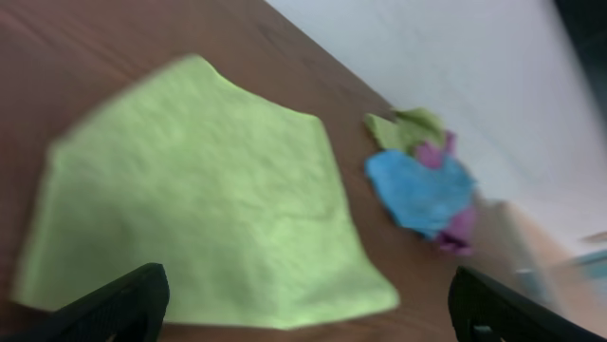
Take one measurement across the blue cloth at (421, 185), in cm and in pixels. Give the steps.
Actual size ≈ 15.5 cm
Endpoints: (390, 149), (449, 218)
Apparent size = √((449 − 390)² + (218 − 149)²) = 91 px
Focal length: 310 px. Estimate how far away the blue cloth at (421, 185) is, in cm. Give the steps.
Distance = focal length × actual size / apparent size = 310 × 15.5 / 91 = 52.8 cm
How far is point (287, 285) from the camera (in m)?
0.274
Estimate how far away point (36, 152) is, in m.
0.188
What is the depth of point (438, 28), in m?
0.651
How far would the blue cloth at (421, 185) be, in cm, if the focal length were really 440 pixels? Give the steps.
Distance = focal length × actual size / apparent size = 440 × 15.5 / 91 = 74.9 cm
